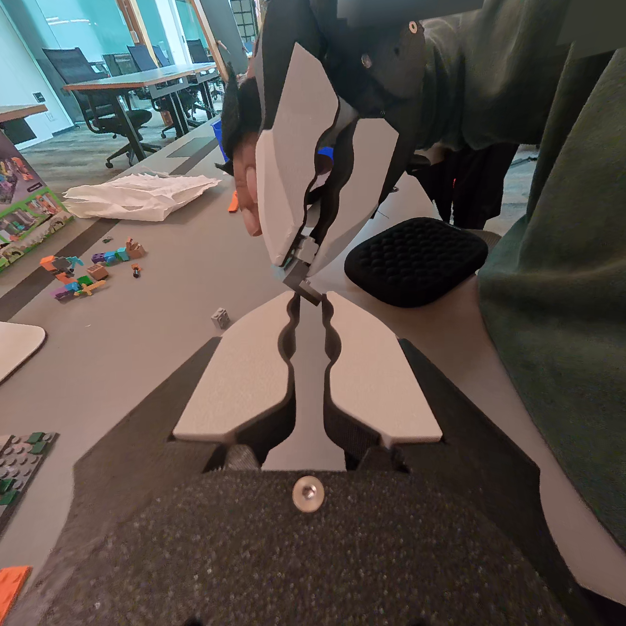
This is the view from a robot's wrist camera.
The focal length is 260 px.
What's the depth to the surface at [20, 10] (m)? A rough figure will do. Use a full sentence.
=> Looking through the camera, the surface at [20, 10] is about 3.76 meters away.
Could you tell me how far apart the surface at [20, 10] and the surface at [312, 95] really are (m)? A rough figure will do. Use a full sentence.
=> Between the surface at [20, 10] and the surface at [312, 95], the distance is 6.98 meters.
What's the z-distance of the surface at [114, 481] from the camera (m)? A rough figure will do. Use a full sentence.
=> The camera sees the surface at [114, 481] at a depth of 0.05 meters.
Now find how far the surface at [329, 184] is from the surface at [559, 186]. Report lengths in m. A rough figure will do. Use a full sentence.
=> Going straight from the surface at [559, 186] to the surface at [329, 184] covers 0.19 meters.
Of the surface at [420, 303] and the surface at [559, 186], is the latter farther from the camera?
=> No
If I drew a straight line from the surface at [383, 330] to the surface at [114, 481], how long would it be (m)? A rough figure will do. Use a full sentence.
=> From the surface at [383, 330] to the surface at [114, 481] it is 0.09 meters.
